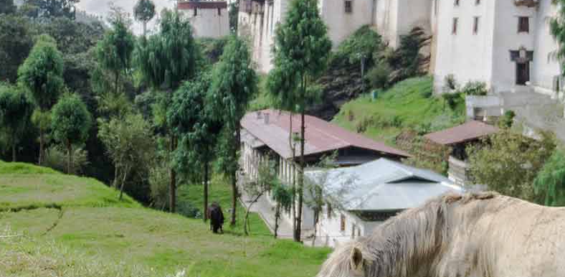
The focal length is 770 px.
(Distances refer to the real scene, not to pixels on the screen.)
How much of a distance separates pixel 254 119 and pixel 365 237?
150ft

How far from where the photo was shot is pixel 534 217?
18.8ft

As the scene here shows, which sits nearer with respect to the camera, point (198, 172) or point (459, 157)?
point (198, 172)

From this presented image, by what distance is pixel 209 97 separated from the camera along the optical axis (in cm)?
2934

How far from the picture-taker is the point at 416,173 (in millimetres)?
29232

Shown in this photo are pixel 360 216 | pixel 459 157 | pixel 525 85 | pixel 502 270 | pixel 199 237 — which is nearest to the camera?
pixel 502 270

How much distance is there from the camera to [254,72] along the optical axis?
96.8 feet

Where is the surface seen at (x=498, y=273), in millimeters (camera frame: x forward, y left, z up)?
(5740, -1592, -993)

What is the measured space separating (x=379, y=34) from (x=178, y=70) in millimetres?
30824

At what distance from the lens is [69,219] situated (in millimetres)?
17839

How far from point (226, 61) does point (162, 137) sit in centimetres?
1070

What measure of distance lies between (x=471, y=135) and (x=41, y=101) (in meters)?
21.2

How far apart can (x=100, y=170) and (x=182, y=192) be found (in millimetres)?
5064

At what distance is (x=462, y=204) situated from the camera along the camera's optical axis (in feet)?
20.5

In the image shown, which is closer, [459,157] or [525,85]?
[459,157]

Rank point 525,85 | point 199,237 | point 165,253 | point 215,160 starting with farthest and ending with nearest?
point 525,85, point 215,160, point 199,237, point 165,253

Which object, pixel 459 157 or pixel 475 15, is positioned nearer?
pixel 459 157

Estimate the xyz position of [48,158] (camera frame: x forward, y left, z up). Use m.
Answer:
(39.59, 12.14, -1.06)

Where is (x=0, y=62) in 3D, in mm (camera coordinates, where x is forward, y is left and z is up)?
(54816, 20284, 5433)

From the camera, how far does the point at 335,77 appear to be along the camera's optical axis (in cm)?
6182

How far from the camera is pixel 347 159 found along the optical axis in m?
35.8

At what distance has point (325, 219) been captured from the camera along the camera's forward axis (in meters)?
31.0

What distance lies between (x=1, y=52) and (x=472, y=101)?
108 ft
